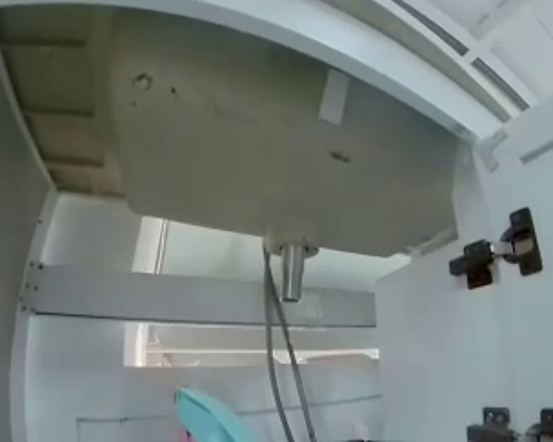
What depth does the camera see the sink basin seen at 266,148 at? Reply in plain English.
Approximately 12.9in.
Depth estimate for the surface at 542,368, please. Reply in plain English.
About 4.9in from the camera.
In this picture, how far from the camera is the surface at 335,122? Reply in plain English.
It's 11.9in away.
